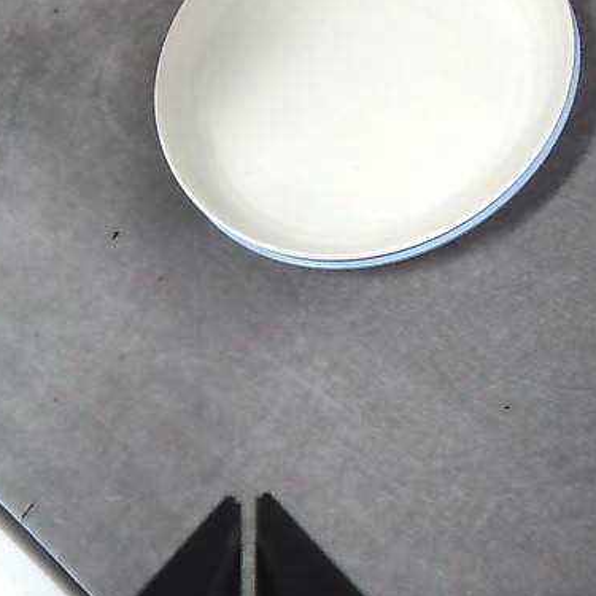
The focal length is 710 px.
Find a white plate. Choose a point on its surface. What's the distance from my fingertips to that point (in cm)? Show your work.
Where the fingertips would meet: pixel (250, 519), depth ≈ 12.3 cm
White plate: pixel (350, 115), depth ≈ 37.2 cm
Forward = object depth - fingertip depth = 37.2 - 12.3 = 24.9 cm
Right of the fingertips ≈ 5.4 cm
Down from the fingertips ≈ -15.0 cm
Total distance = sqrt(forward^2 + right^2 + down^2) = sqrt(24.9^2 + 5.4^2 + (-15.0)^2) = 29.6 cm
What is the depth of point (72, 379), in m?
0.39
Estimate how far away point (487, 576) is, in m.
0.29
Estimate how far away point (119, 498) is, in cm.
36.0
